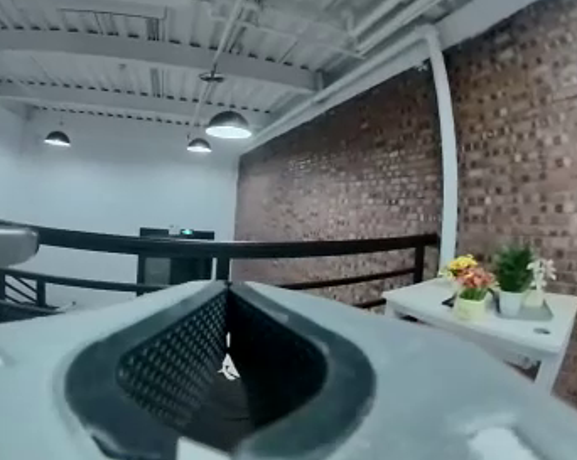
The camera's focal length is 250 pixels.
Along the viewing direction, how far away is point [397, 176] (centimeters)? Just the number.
224.5
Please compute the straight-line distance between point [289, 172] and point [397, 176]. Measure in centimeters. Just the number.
209.8
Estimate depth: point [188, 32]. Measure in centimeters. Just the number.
202.1
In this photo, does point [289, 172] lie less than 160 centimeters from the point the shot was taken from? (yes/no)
No
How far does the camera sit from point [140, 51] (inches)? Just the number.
79.2
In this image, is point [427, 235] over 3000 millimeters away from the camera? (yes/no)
No
